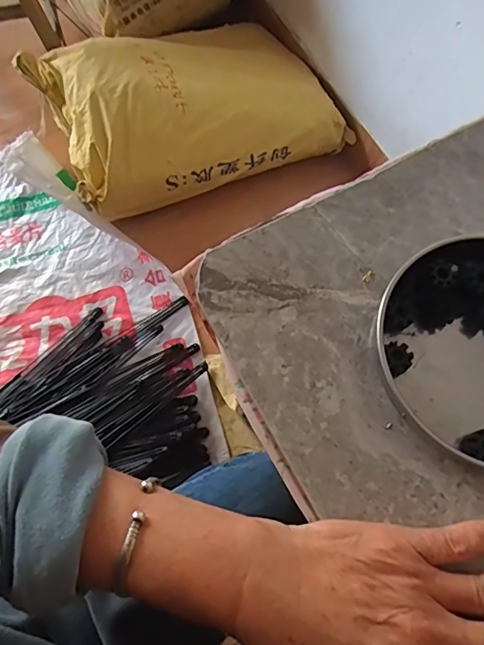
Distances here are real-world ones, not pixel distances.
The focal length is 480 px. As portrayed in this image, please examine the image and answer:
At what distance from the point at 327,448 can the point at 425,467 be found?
0.190 ft

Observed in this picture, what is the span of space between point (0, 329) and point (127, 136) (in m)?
0.543

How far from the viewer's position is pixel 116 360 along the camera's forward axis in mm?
1072

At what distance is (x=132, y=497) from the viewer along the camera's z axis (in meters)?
0.249

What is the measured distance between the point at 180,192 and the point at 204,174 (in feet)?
0.248

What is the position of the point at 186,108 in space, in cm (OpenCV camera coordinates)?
(-12.8, -49.3, 109.8)

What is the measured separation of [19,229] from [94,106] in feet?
1.274

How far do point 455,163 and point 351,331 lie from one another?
0.156m

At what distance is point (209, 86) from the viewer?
114.2 cm

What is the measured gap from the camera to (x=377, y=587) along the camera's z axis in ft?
0.755

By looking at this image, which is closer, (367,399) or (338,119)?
(367,399)

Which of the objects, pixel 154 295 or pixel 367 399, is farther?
pixel 154 295

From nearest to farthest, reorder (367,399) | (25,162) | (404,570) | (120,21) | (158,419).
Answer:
(404,570), (367,399), (158,419), (25,162), (120,21)

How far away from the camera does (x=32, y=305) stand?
1.152 m

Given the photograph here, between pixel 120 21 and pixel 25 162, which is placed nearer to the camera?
pixel 25 162

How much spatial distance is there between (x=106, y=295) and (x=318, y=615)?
1026mm

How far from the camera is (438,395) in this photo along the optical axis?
0.290m

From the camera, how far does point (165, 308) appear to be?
1.146 meters

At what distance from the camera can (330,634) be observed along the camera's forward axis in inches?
8.54

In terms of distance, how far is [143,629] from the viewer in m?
0.402

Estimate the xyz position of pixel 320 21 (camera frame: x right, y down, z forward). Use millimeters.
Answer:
(207, -793, 1252)

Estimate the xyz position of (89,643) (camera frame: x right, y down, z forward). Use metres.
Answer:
(-0.127, 0.267, 0.395)

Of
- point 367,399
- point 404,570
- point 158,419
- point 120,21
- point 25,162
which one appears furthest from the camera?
point 120,21
